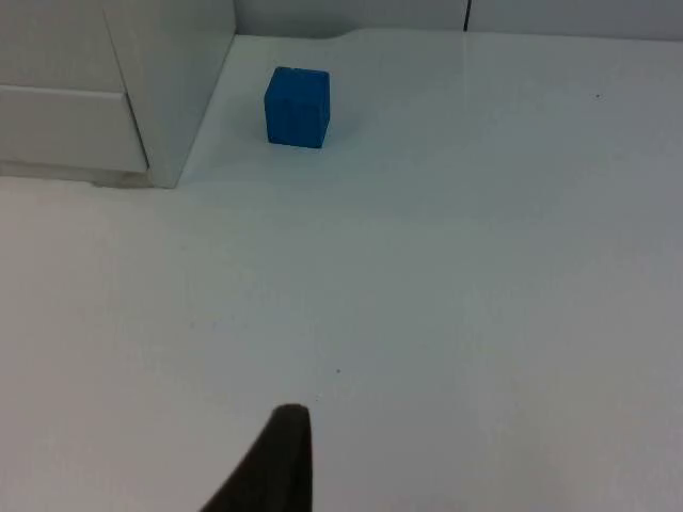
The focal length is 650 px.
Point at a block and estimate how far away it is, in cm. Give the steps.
Position in the image: (297, 105)
Opposite edges: (293, 145), (300, 69)
Apparent size = √((300 − 293)² + (145 − 69)²) = 76 px
Real size ≈ 6.8 cm
Distance from the camera = focal length × real size ÷ apparent size = 650 × 6.8 ÷ 76 = 58.2 cm
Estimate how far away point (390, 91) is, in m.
0.65
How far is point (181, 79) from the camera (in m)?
0.56
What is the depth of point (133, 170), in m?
0.54
